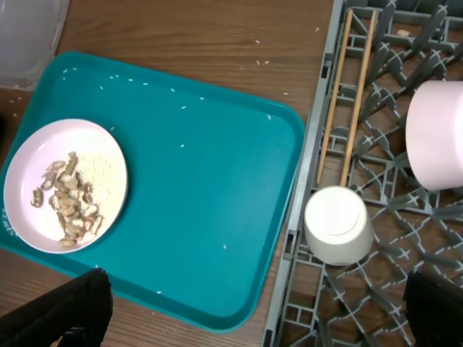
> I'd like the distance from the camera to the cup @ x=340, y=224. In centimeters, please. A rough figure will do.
The depth is 29 centimeters.
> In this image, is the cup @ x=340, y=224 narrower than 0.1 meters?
Yes
